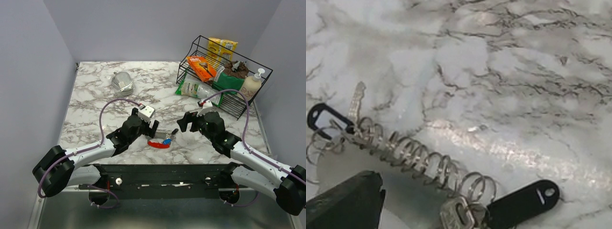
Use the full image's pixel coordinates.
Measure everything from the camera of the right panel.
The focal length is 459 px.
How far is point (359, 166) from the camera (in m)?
0.328
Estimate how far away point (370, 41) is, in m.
0.359
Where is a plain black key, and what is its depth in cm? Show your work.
Position in the image: (523, 203)
Edges: (483, 223), (559, 188)
Apparent size = sqrt((559 - 483)^2 + (223 - 188)^2) = 84 px
Physical size: about 5.1 cm
Distance from the camera = focal length * physical size / apparent size = 459 * 5.1 / 84 = 27.9 cm
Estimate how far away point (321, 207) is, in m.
0.112
